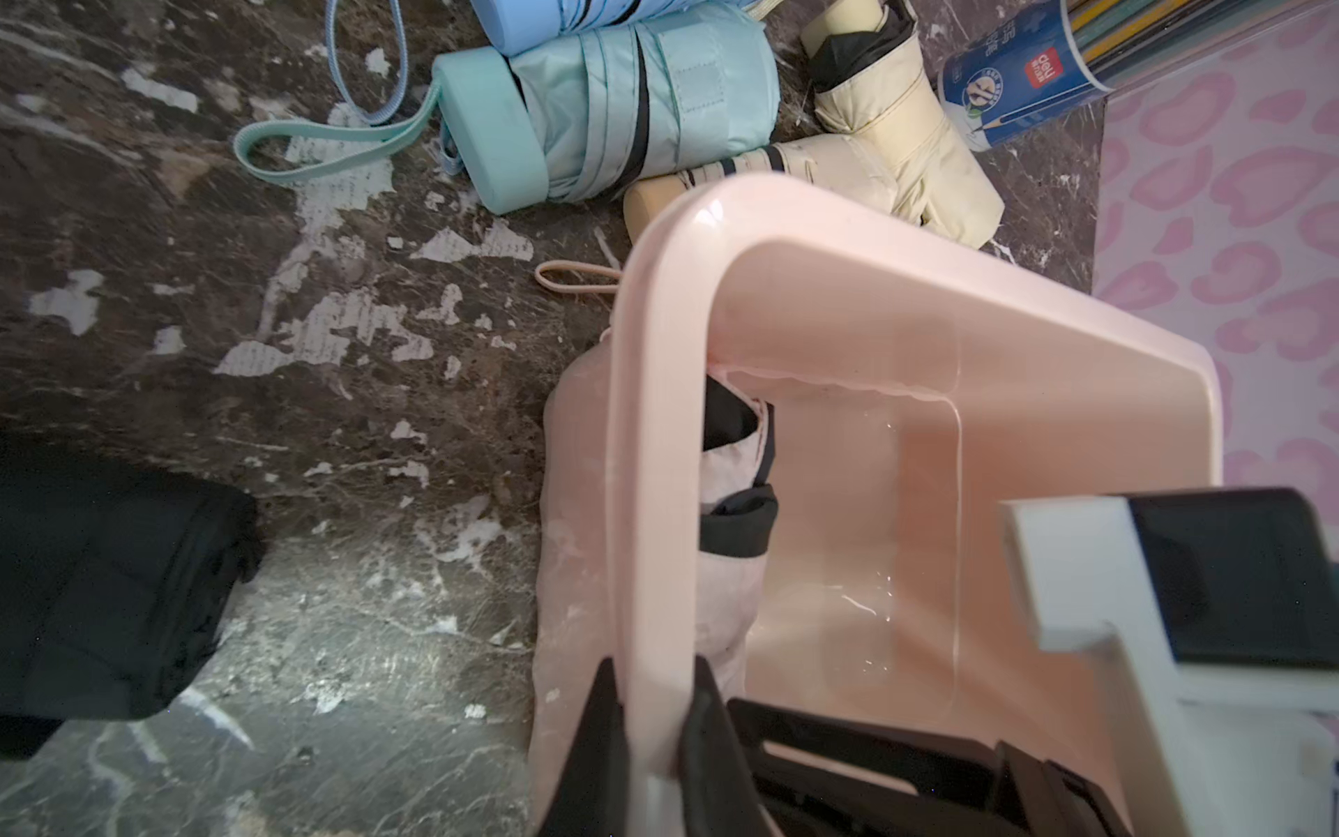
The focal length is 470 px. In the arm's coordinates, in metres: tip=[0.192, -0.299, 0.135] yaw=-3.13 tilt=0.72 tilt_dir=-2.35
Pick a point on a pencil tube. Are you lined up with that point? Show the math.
Pencil tube: at (1016, 71)
Spot straight below the gripper: (501, 546)
Error right in the image ≈ 0.283 m
Error up in the image ≈ 0.246 m
Image right, in the arm's axes = (cos(yaw), sin(yaw)) = (cos(-3.13), sin(-3.13)) = (-1.000, -0.012)
Image up, in the arm's axes = (-sin(yaw), cos(yaw)) = (0.012, -1.000)
Move = error right × image right + error up × image up = 0.283 × (-1.000, -0.012) + 0.246 × (0.012, -1.000) = (-0.280, -0.249) m
Target = tip + move = (0.192, -0.299) + (-0.280, -0.249) = (-0.088, -0.548) m
Distance to move = √((-0.280)² + (-0.249)²) = 0.375 m
Lined up (within 0.02 m)? 0.375 ≥ 0.02, so no
